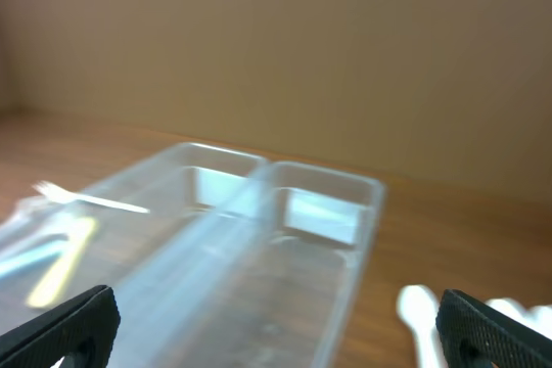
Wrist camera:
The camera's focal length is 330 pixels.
### Trimming one side off the image so that the yellow utensil near (46, 294) is cut out, which side goes, the left or right?
a. left
b. right
a

### Starting your eye at the yellow utensil near (46, 294) in the image and moving it to the white spoon near (416, 301), does your gaze move right or left?
a. left
b. right
b

### From the camera's perspective, if the gripper moves sideways to knock the white spoon near (416, 301) aside, is the gripper side farthest from the white spoon near (416, 301) its left or right?
a. right
b. left
b

